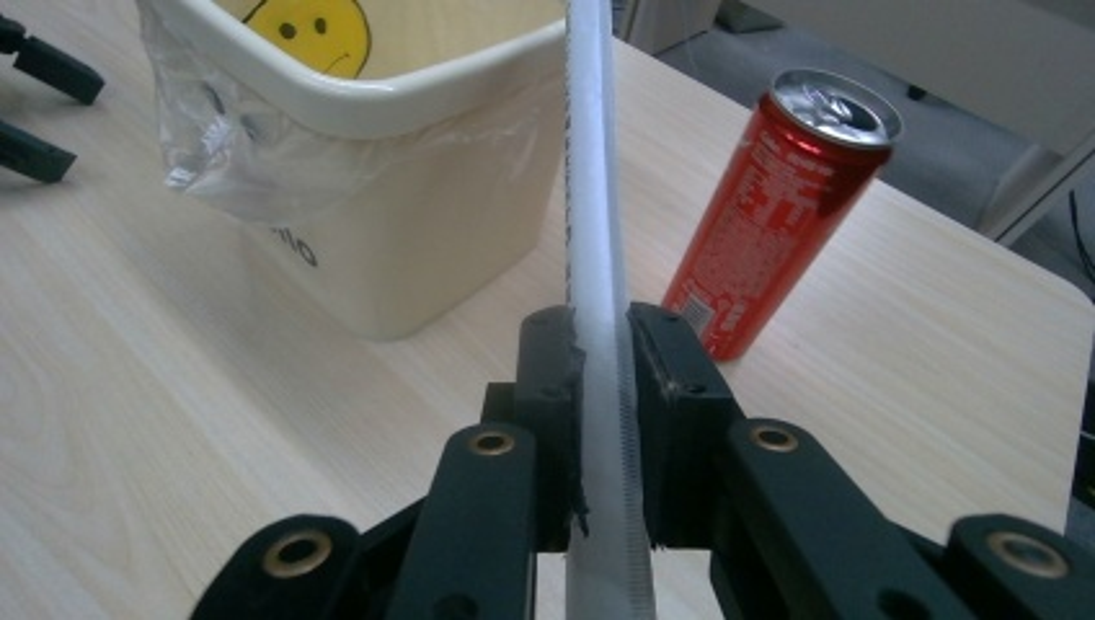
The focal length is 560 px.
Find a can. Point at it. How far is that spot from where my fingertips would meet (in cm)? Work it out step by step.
Where the fingertips would meet: at (591, 342), depth ≈ 11.2 cm
Can: at (814, 148), depth ≈ 21.3 cm
Forward = object depth − fingertip depth = 21.3 − 11.2 = 10.1 cm
Right of the fingertips ≈ 9.3 cm
Down from the fingertips ≈ -6.8 cm
Total distance = √(forward² + right² + down²) = √(10.1² + 9.3² + (-6.8)²) = 15.3 cm
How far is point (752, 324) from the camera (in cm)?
28.8
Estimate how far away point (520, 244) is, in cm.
32.8
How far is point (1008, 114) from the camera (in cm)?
129.3
